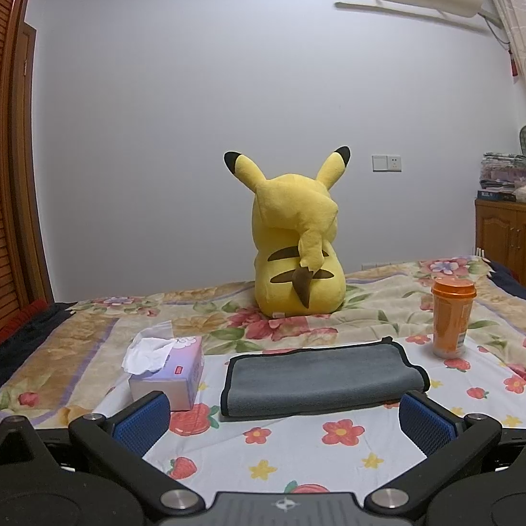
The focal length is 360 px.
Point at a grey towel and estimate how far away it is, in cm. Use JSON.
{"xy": [318, 379], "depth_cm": 55.1}
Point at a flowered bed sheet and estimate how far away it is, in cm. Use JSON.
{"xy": [308, 454], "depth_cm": 40.4}
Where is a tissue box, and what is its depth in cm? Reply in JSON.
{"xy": [169, 371], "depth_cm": 50.1}
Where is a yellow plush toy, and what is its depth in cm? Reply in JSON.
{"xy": [298, 249], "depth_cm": 87.3}
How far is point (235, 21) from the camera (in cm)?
145.4
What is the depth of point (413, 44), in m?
1.584
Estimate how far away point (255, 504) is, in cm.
5.9
